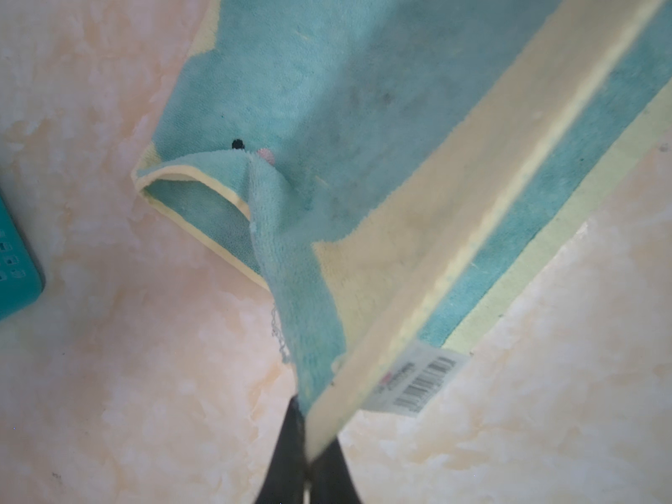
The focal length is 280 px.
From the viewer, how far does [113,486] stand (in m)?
0.234

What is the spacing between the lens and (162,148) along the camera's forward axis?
17.6 cm

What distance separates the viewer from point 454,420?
0.197m

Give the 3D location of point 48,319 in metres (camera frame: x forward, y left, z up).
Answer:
(0.216, 0.245, -0.054)

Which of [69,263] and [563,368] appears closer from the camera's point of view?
[563,368]

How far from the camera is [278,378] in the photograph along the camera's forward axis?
204 millimetres

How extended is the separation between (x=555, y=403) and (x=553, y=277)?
75 millimetres

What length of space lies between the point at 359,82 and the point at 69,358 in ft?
0.994

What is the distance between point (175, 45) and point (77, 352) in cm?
24.0

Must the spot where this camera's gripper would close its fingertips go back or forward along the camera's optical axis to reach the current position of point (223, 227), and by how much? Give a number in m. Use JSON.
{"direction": "forward", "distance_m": 0.088}

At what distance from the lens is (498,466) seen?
0.199m

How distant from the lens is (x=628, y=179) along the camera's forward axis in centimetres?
16.7

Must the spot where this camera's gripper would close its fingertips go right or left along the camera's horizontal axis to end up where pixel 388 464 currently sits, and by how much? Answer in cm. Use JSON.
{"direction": "right", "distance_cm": 4.7}

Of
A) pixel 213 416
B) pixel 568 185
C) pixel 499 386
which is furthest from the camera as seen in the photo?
pixel 213 416

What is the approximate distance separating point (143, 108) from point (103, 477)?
11.75 inches

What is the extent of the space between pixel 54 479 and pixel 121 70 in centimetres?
34.5

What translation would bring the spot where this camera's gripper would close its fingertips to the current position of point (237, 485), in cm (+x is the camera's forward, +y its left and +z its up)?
(12.7, 6.9, -12.5)

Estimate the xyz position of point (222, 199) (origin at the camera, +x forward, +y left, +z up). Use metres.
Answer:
(0.177, 0.075, 0.032)

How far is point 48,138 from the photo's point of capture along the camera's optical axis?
193 millimetres

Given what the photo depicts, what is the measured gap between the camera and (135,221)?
19.6 centimetres

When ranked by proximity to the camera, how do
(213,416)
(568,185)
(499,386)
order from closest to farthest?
(568,185)
(499,386)
(213,416)

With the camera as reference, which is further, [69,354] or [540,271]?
[69,354]

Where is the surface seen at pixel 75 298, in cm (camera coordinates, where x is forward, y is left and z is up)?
(21.0, 21.4, -3.6)

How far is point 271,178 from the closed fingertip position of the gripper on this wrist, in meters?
0.112

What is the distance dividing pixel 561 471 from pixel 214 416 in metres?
0.239

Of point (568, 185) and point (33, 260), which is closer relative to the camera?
point (568, 185)

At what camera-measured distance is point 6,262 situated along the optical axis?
0.184 metres
